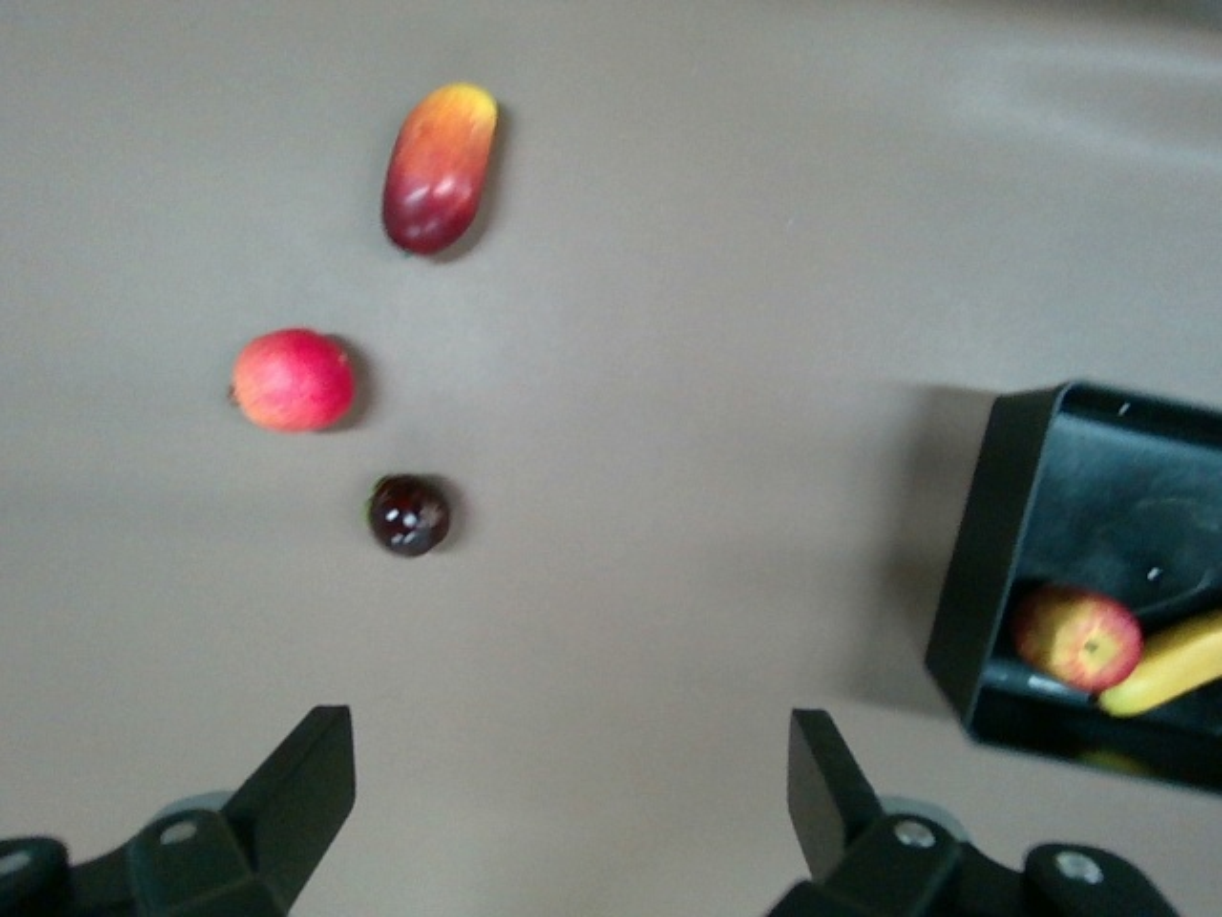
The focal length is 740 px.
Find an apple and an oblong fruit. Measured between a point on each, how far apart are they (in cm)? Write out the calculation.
Apple: at (1075, 635), depth ≈ 49.5 cm
Oblong fruit: at (443, 144), depth ≈ 49.4 cm
Gap in the image plane ≈ 53.8 cm
Depth gap = 49.5 - 49.4 = 0.1 cm
Total distance = √(gap in the image plane² + depth gap²) = √(53.8² + 0.1²) = 53.8 cm
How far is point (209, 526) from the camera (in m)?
0.590
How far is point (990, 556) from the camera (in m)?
0.496
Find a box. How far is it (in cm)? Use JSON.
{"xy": [1096, 482], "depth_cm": 55.0}
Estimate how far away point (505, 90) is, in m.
0.540
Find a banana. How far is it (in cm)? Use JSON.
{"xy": [1180, 658], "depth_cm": 51.1}
